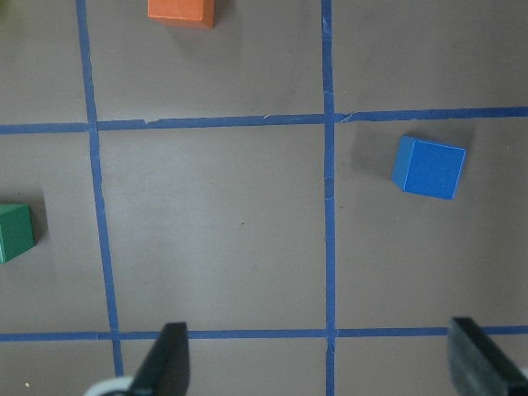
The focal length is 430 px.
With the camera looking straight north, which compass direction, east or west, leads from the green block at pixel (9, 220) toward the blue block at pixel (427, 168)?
East
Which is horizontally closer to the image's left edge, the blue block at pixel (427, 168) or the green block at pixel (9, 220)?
The green block
